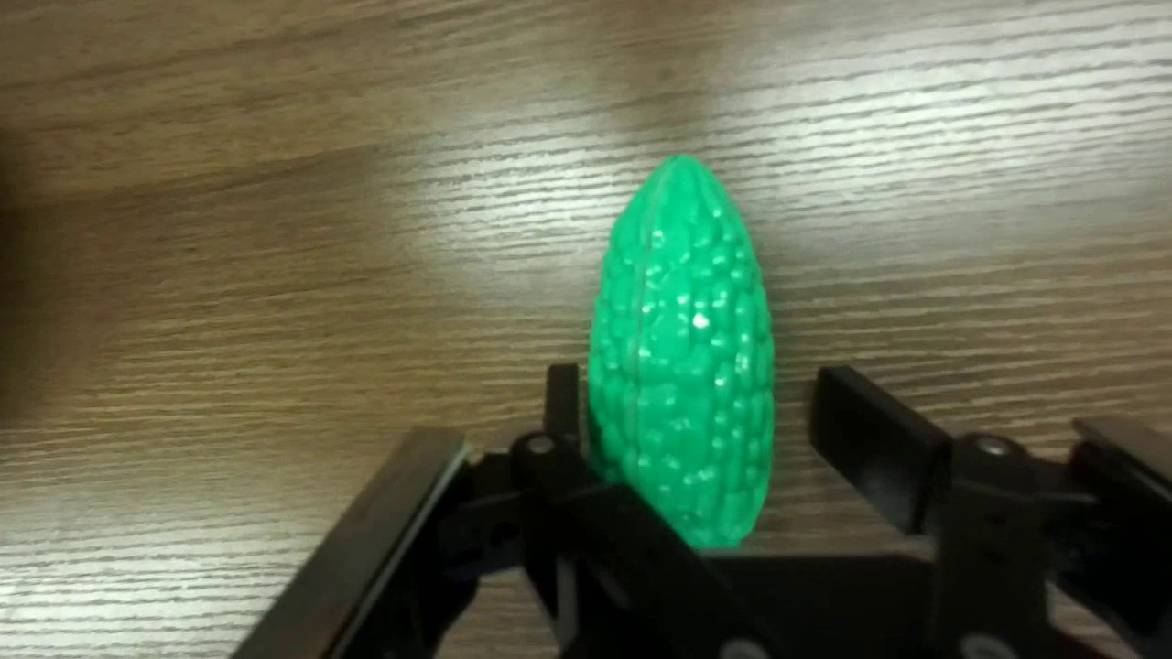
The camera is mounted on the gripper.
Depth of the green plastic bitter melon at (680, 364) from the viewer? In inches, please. About 5.5 in from the camera.
